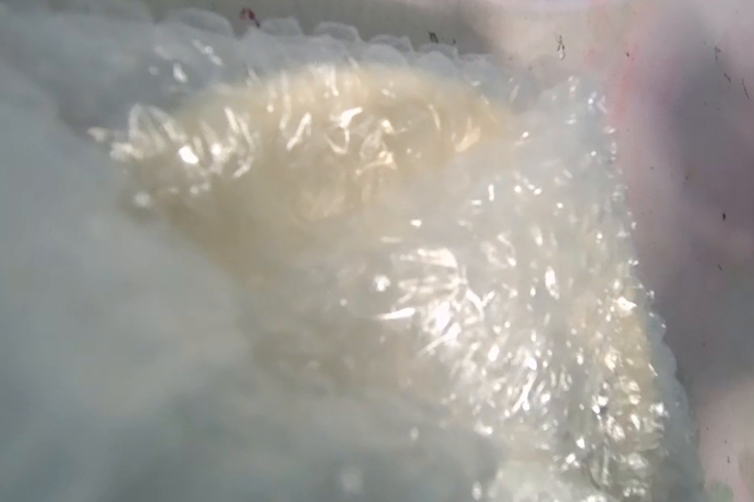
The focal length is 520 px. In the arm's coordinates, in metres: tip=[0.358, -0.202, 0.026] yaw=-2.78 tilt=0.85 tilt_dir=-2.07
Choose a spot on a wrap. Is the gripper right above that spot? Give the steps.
Wrap: at (518, 365)
Going straight down, the gripper lands at: (446, 500)
Error right in the image ≈ 0.020 m
Error up in the image ≈ 0.020 m
Image right, in the arm's axes = (cos(yaw), sin(yaw)) = (cos(-2.78), sin(-2.78)) = (-0.935, -0.354)
Image up, in the arm's axes = (-sin(yaw), cos(yaw)) = (0.354, -0.935)
Move = error right · image right + error up · image up = 0.020 · (-0.935, -0.354) + 0.020 · (0.354, -0.935) = (-0.012, -0.026) m
Target = tip + move = (0.358, -0.202) + (-0.012, -0.026) = (0.346, -0.228) m
Length of the move = √((-0.012)² + (-0.026)²) = 0.029 m
Lined up (within 0.02 m)? 0.029 ≥ 0.02, so no
